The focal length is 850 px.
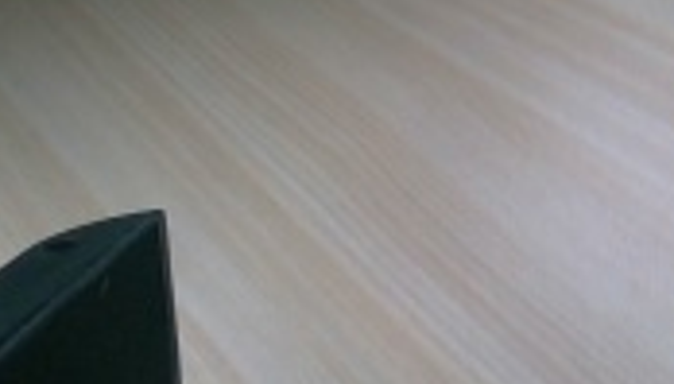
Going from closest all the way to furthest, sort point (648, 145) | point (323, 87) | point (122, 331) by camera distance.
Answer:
1. point (122, 331)
2. point (648, 145)
3. point (323, 87)

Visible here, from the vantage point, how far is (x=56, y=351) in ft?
0.249

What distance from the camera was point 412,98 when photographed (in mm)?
193

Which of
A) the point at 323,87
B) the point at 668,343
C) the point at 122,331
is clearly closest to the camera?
the point at 122,331

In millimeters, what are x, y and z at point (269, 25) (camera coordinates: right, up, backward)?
(-16, 42, -218)

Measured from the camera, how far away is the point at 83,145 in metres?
0.206

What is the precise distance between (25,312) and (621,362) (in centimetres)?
10.3

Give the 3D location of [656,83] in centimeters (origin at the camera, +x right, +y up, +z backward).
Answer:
(7.2, 2.4, -18.0)

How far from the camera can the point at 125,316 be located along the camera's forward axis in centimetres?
8.7

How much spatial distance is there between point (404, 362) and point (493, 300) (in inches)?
0.79

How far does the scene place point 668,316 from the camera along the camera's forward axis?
0.476 ft

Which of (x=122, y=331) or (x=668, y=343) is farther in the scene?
(x=668, y=343)

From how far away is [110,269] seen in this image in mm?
84

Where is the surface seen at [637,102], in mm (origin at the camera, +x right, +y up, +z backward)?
(66, 20, -178)

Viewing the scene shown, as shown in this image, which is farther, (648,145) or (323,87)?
(323,87)

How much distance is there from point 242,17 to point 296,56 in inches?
0.90

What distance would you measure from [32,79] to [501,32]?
4.56 inches

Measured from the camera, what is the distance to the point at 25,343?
7.2 centimetres

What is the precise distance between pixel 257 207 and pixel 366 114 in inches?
1.27

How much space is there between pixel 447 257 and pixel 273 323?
1.39 inches

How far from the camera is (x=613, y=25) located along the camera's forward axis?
194 millimetres

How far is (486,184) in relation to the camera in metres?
0.173
